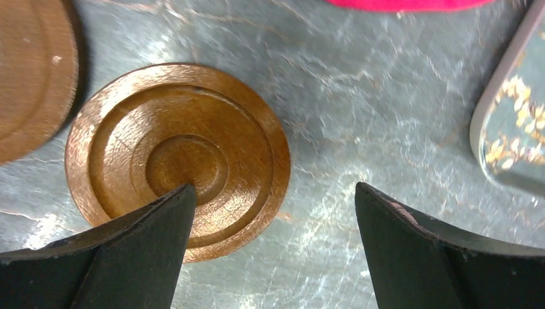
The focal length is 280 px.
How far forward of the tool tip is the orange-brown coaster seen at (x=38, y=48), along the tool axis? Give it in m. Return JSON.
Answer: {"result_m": 0.026}
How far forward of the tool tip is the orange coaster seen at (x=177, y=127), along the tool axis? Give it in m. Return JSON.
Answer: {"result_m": 0.018}
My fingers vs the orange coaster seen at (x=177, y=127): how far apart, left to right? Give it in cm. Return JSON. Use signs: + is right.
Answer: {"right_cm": -4.7}
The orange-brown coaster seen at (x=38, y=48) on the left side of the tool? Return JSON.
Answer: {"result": true}
